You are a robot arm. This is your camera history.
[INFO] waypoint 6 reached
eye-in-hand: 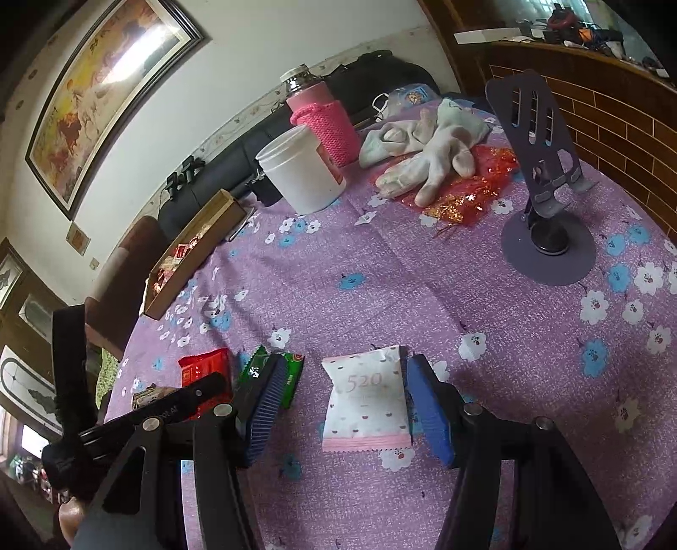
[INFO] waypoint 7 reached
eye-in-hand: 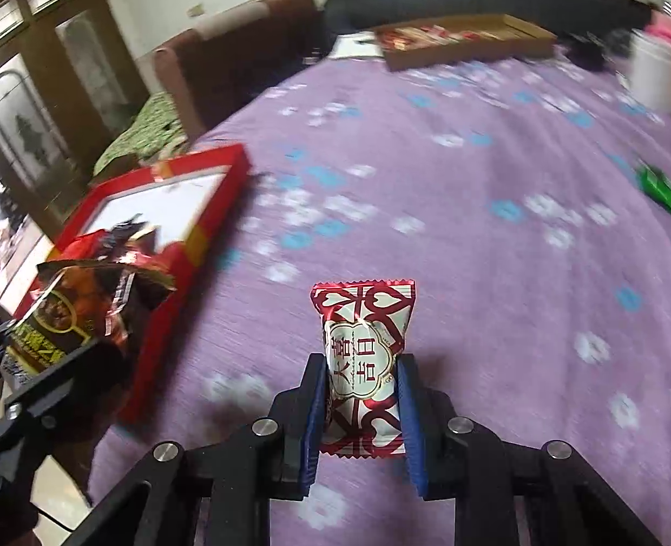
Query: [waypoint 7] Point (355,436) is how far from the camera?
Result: 10.6 cm
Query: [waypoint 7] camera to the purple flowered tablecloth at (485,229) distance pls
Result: 20.7 cm
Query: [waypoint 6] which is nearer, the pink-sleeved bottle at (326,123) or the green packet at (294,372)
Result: the green packet
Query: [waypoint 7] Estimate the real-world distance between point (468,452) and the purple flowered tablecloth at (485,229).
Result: 17.3 cm
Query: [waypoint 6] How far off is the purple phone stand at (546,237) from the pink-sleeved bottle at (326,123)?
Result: 32.6 cm
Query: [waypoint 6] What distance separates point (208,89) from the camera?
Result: 98.4 cm
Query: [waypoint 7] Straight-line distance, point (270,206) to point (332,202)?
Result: 5.7 cm
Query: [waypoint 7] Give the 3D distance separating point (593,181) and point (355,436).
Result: 26.4 cm
